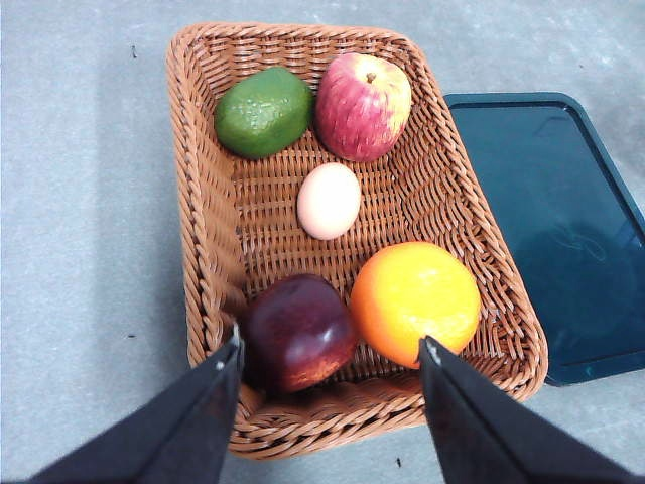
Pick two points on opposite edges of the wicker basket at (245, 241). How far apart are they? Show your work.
True size: about 19.6 cm
Edges: (182, 225), (485, 202)
Size in the image = sqrt((485 - 182)^2 + (225 - 202)^2) = 304 px
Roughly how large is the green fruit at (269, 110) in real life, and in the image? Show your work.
True size: about 7.6 cm
Edges: (219, 138), (309, 89)
Size in the image = sqrt((309 - 219)^2 + (138 - 89)^2) = 102 px
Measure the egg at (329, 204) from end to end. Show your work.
True size: about 5.3 cm
Edges: (329, 163), (329, 239)
Size in the image = 239 - 163 = 76 px
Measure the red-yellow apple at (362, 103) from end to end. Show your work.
True size: about 7.5 cm
Edges: (344, 158), (377, 59)
Size in the image = sqrt((377 - 344)^2 + (158 - 59)^2) = 104 px
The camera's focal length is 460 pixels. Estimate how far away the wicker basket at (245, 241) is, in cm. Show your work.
Depth = focal length * true size / size in the image = 460 * 19.6 / 304 = 29.7 cm
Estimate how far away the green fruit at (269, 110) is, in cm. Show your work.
Depth = focal length * true size / size in the image = 460 * 7.6 / 102 = 34.3 cm
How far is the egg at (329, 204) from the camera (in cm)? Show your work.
Depth = focal length * true size / size in the image = 460 * 5.3 / 76 = 32.1 cm
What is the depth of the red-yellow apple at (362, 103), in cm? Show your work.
Depth = focal length * true size / size in the image = 460 * 7.5 / 104 = 33.2 cm
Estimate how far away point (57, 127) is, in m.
0.349
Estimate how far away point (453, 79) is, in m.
0.462
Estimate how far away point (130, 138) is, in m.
0.357
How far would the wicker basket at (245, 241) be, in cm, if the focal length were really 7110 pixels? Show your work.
Depth = focal length * true size / size in the image = 7110 * 19.6 / 304 = 458.4 cm
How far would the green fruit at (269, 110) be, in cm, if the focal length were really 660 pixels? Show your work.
Depth = focal length * true size / size in the image = 660 * 7.6 / 102 = 49.2 cm
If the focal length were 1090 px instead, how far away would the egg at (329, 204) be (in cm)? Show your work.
Depth = focal length * true size / size in the image = 1090 * 5.3 / 76 = 76.0 cm
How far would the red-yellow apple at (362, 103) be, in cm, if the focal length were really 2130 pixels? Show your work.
Depth = focal length * true size / size in the image = 2130 * 7.5 / 104 = 153.6 cm
